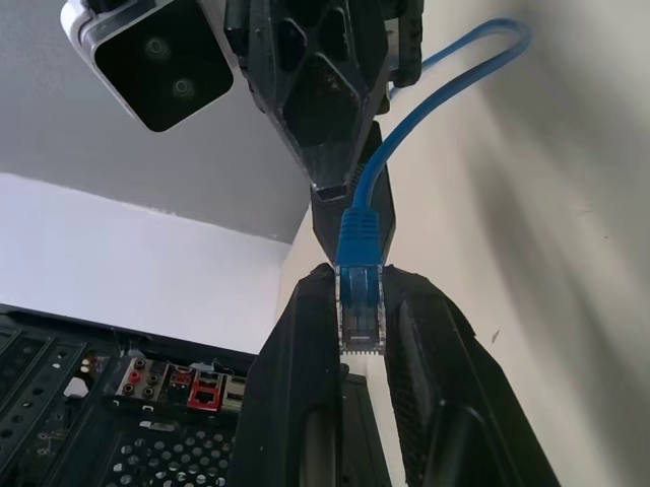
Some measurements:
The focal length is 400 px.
Checking pixel column 173, row 116 against pixel column 349, row 276, the one with less depth is pixel column 349, row 276.
The distance separating pixel column 447, row 345 and pixel column 349, row 276 is roughly 31 mm.
The z-distance from the camera to pixel column 447, row 345 is 67 mm.
The depth of pixel column 217, row 464 is 229 mm.
Pixel column 153, row 437 has a depth from the camera of 228 mm.
